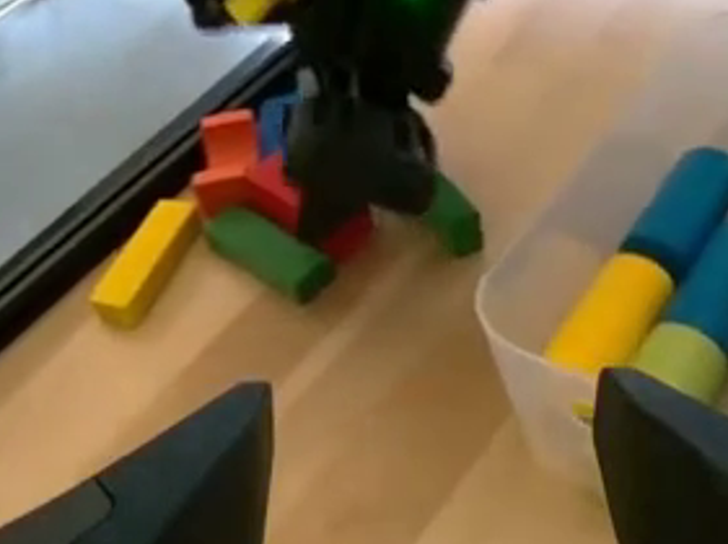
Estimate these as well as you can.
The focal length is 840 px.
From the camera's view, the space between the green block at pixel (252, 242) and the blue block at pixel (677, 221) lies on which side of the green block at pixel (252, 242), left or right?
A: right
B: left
A
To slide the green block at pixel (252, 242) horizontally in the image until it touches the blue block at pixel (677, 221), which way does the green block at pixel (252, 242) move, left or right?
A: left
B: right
B
